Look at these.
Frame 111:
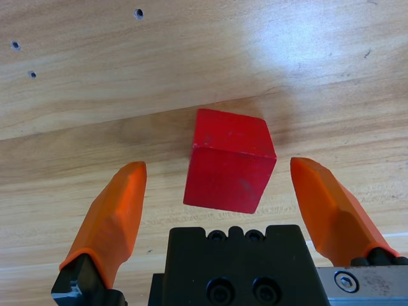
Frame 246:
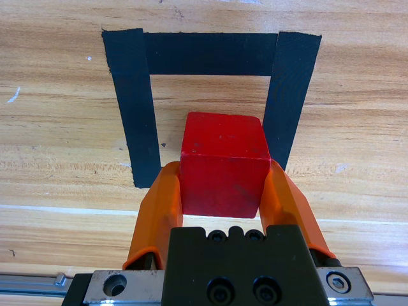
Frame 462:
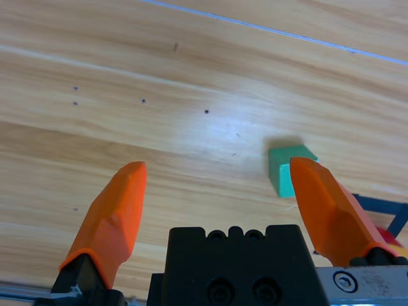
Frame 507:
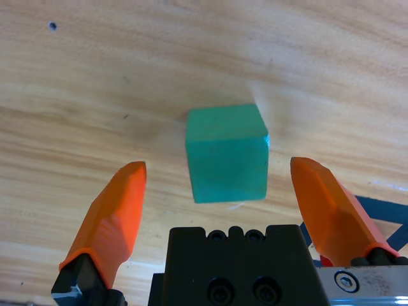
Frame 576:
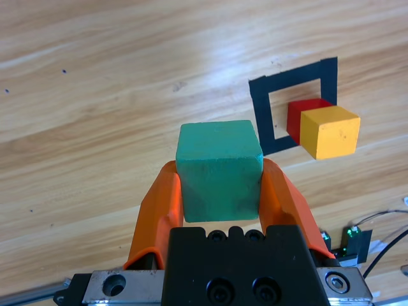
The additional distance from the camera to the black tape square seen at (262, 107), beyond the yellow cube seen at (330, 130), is 6.8 cm.
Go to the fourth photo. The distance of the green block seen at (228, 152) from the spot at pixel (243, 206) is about 8.9 cm.
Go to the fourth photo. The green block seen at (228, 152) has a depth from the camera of 12.1 cm.
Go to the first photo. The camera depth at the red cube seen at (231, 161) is 11.9 cm.
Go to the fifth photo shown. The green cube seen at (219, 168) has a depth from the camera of 12.5 cm.
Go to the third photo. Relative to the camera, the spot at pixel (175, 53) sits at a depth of 24.5 cm.
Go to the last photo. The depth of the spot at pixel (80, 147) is 30.6 cm.
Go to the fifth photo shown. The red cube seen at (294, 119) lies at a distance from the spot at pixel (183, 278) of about 25.7 cm.
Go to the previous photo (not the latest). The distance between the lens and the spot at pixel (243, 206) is 19.7 cm.
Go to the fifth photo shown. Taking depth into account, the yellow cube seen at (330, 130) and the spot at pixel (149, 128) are 19.5 cm apart.
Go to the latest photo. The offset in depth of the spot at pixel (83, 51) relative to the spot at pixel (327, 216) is -14.4 cm.
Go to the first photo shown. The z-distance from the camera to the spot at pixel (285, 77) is 13.6 cm.
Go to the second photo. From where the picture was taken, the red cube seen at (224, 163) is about 11.5 cm away.
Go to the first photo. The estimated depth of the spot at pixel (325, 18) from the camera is 11.9 cm.
